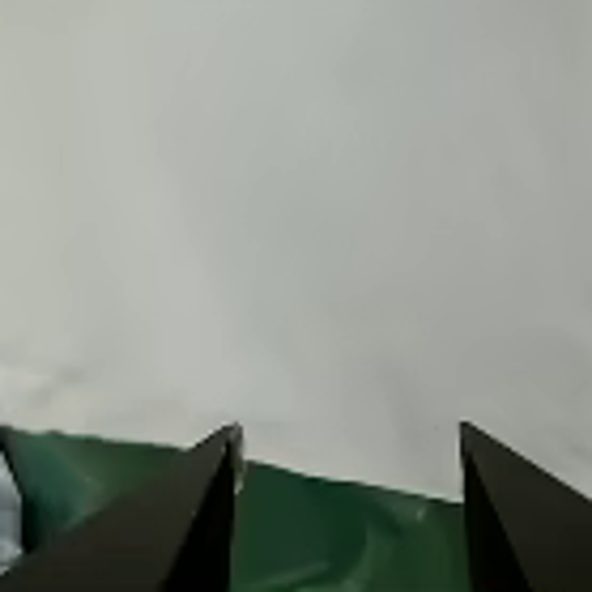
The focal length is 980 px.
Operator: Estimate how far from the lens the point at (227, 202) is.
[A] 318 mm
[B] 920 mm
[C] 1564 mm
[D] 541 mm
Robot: [A]
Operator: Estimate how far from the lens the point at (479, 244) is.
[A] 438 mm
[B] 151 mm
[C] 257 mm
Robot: [C]
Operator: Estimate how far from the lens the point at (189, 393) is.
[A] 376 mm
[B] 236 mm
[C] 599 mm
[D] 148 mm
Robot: [A]
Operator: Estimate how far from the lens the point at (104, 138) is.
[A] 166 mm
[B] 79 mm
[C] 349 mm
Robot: [C]
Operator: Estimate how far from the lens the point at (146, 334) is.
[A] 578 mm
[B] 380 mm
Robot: [B]
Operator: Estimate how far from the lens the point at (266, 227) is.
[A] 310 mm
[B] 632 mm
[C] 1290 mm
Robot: [A]
